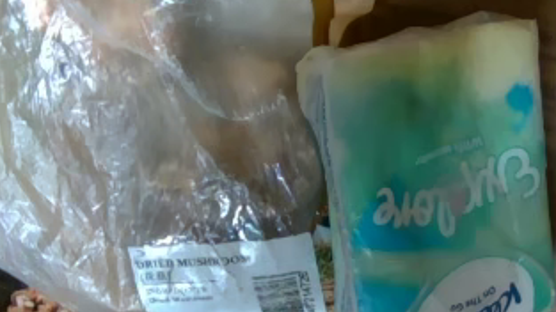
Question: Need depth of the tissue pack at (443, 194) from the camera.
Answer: 12 cm

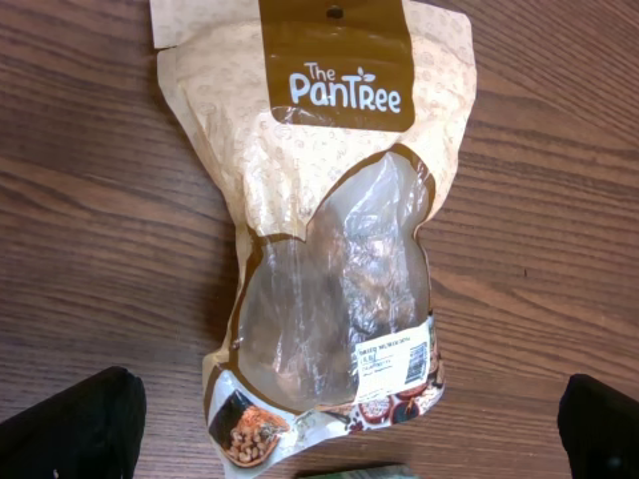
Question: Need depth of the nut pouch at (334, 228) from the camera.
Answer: 19 cm

